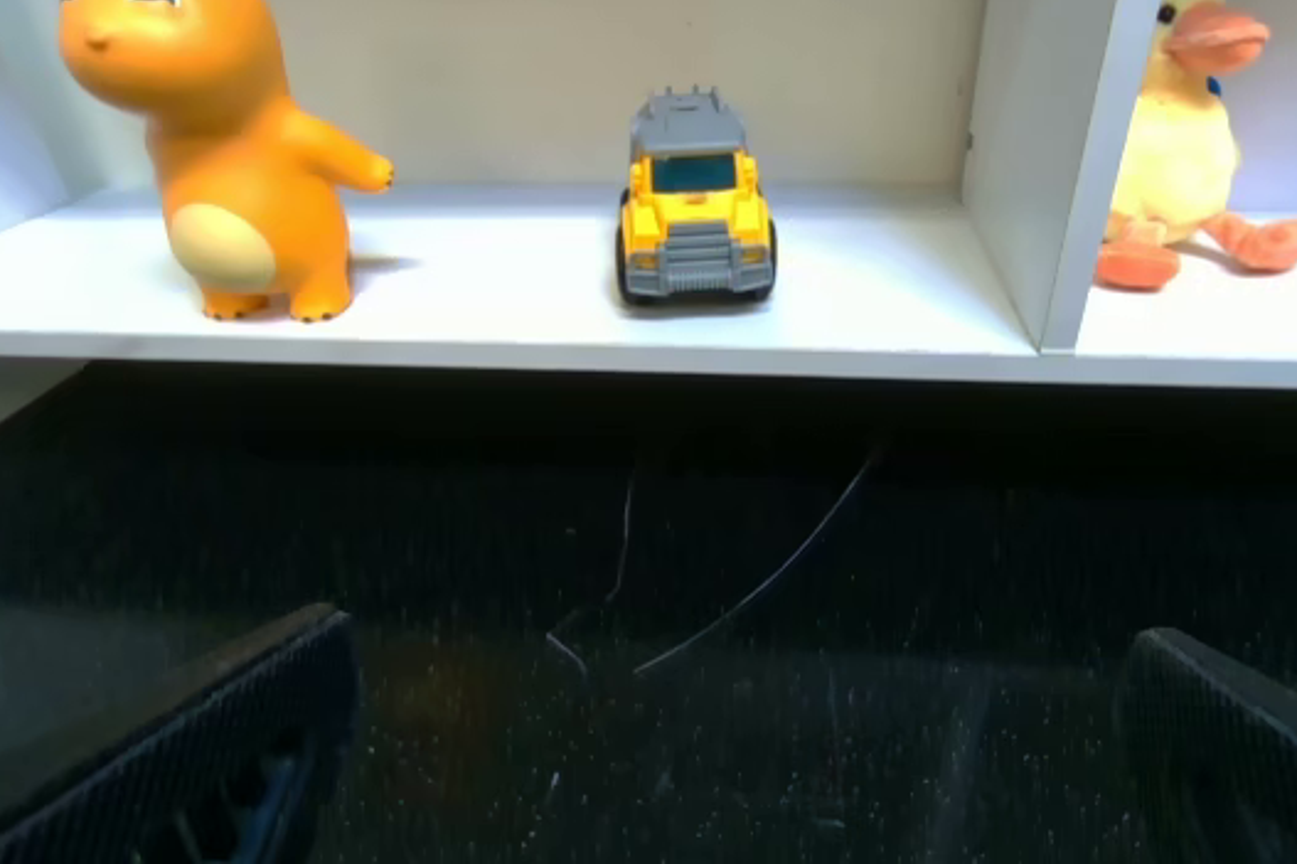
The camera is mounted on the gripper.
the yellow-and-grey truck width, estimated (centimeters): 5
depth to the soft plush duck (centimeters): 32
